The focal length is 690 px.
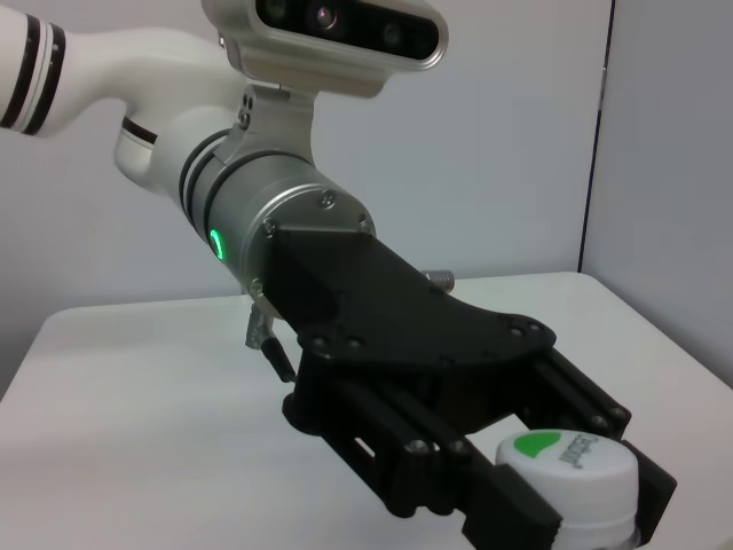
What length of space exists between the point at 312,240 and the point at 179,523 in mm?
269

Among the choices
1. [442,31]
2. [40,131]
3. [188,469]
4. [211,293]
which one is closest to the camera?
[442,31]

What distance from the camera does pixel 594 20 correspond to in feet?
2.434

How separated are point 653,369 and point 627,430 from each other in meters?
0.110

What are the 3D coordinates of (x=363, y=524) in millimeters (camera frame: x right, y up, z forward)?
(-6, -155, 437)

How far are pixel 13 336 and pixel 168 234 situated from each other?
19.1 centimetres

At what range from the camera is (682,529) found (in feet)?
1.439

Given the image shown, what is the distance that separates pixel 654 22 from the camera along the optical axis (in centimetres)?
69.1

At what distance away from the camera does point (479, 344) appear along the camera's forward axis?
0.197 meters

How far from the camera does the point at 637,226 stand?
2.444 ft

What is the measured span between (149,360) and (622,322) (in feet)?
1.523

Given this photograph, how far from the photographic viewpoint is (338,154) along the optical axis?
731mm

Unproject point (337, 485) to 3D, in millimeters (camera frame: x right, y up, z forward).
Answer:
(-25, -141, 471)

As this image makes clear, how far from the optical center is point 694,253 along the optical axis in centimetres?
66.1

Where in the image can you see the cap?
(568, 463)

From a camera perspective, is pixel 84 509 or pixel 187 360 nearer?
pixel 84 509

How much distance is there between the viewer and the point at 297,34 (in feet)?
0.825

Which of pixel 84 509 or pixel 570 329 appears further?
pixel 570 329
